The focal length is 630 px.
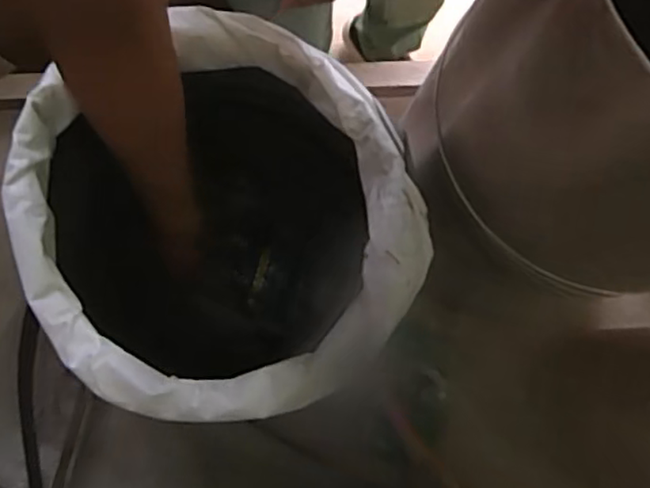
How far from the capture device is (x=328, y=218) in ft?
2.561

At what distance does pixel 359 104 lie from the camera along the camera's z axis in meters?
0.487

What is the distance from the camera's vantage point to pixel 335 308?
2.521 ft

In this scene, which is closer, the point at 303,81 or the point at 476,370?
the point at 303,81

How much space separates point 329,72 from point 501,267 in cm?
47.8

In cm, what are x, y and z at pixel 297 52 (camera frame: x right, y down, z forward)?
(-2.2, -15.3, 49.9)

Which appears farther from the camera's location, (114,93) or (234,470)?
(234,470)

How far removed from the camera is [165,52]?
0.423 m

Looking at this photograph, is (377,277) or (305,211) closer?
(377,277)

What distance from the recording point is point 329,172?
0.787m

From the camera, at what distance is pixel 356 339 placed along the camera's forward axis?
448 mm

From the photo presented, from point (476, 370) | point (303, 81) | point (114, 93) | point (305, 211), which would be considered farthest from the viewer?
point (476, 370)

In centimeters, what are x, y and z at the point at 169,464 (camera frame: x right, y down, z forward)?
(-20.5, 28.9, 81.4)

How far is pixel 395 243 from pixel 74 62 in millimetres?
256

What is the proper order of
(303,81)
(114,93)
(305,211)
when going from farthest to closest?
1. (305,211)
2. (303,81)
3. (114,93)

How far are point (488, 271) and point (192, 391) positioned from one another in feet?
1.803

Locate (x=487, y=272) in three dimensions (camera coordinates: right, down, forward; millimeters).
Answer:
(216, 37, 877)

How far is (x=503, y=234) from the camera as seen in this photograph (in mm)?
521

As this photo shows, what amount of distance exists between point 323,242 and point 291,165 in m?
0.105

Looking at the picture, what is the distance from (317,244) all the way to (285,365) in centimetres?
35.2

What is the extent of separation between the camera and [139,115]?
445 millimetres

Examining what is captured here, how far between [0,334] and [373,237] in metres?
0.602

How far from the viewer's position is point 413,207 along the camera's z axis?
480mm
